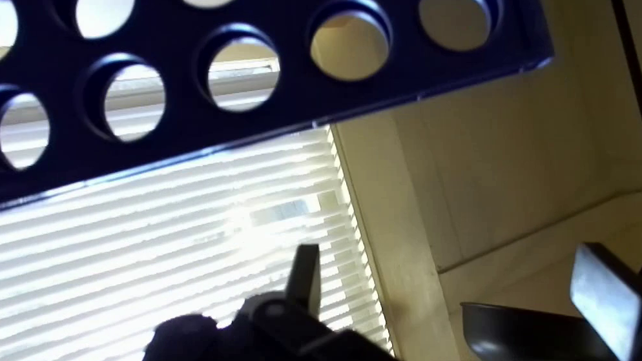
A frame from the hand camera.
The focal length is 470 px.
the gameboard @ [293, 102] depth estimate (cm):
14.8
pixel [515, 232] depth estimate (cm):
90.1
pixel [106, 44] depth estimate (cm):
14.9
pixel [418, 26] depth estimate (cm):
14.8
